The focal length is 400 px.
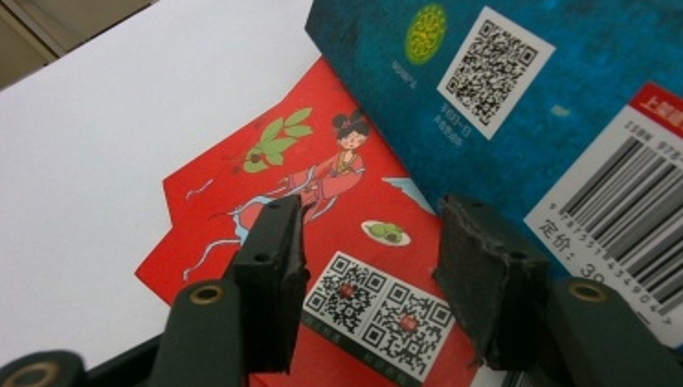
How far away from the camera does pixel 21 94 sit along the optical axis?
1.272ft

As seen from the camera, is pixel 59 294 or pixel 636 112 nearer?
pixel 636 112

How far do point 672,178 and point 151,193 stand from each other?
0.239 m

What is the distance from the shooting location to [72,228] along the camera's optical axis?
0.241 meters

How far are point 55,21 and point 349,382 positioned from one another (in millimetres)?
1672

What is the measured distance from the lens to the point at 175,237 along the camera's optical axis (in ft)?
0.523

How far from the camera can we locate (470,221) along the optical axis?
79 mm

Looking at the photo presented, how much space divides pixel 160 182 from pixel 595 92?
0.741ft

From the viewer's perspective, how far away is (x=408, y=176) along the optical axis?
135mm

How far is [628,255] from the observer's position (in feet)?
0.232

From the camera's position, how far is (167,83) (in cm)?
30.7

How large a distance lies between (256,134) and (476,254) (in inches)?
5.19

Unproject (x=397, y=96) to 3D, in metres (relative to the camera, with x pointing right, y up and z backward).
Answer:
(0.020, 0.034, -0.140)

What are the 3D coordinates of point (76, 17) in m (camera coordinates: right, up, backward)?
(-0.894, 0.594, -1.344)

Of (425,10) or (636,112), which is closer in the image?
(636,112)

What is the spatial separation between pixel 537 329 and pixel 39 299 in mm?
248

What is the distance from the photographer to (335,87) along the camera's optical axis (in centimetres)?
17.9

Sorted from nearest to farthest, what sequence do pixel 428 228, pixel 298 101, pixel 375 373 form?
pixel 375 373, pixel 428 228, pixel 298 101

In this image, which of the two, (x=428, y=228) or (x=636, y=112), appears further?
(x=428, y=228)

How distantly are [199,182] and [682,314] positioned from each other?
0.180 metres

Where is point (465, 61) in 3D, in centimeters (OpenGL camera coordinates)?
(3.1, 3.3, -10.0)

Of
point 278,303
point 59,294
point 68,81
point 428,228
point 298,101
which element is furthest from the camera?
point 68,81

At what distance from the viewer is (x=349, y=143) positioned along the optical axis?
15.4 centimetres
